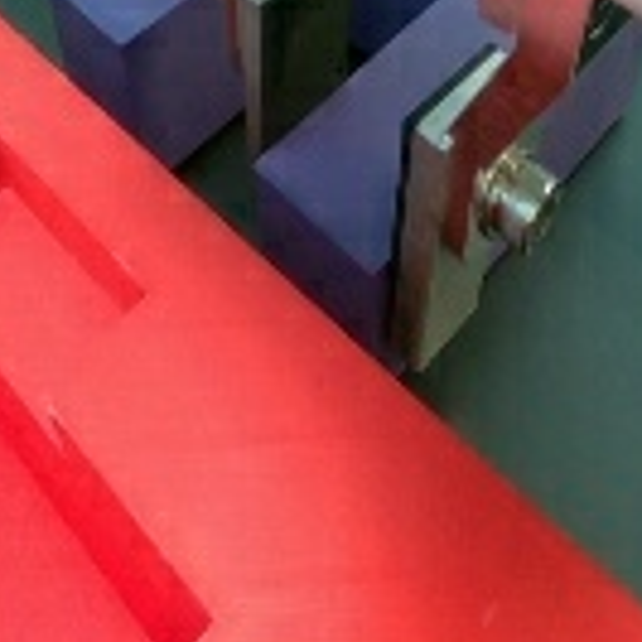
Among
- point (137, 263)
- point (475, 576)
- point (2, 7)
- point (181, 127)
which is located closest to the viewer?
point (475, 576)

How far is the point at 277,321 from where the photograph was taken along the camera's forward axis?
0.095 meters

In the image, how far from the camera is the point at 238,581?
0.253ft

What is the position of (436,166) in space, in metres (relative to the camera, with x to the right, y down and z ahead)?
(0.018, -0.018, 0.122)

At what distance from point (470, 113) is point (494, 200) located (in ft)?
0.040

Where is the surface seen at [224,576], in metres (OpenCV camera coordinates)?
(-0.010, 0.020, 0.078)

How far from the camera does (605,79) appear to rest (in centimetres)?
18.2

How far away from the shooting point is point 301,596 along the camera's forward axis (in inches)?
3.00

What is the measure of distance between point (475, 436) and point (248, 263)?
0.067 m

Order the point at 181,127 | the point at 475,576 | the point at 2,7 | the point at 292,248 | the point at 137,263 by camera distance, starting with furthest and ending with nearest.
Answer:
the point at 2,7, the point at 181,127, the point at 292,248, the point at 137,263, the point at 475,576

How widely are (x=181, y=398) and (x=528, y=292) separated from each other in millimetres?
100

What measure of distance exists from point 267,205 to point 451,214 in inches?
1.76

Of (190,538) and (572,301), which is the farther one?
(572,301)

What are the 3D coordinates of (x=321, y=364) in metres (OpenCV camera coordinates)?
(0.000, 0.004, 0.091)

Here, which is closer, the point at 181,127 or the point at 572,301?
the point at 572,301

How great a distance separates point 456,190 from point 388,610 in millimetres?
64

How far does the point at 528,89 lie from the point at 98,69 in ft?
0.371

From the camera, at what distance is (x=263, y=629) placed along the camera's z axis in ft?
0.244

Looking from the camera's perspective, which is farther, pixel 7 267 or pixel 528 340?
pixel 528 340

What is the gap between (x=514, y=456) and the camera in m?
0.146

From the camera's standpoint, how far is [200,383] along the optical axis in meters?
0.090

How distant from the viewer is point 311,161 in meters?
0.154

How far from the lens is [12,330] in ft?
0.355
